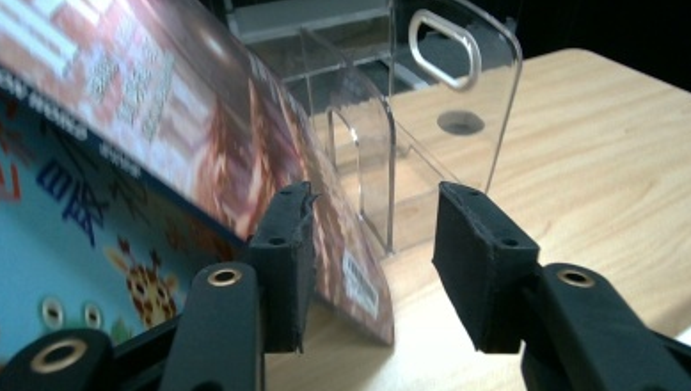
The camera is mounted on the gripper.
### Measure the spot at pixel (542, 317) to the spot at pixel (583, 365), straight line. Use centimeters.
approximately 1.5 centimetres

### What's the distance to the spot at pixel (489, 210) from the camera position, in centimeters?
approximately 8.7 centimetres

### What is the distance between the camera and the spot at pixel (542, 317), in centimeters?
approximately 6.6 centimetres

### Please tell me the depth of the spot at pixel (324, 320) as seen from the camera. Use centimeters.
approximately 25.0 centimetres

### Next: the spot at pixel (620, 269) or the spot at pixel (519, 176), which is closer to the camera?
the spot at pixel (620, 269)

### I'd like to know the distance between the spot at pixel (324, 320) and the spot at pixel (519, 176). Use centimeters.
approximately 21.6 centimetres

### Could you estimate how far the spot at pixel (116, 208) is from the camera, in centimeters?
approximately 14.0 centimetres

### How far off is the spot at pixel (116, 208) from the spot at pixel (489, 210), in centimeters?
approximately 12.9 centimetres

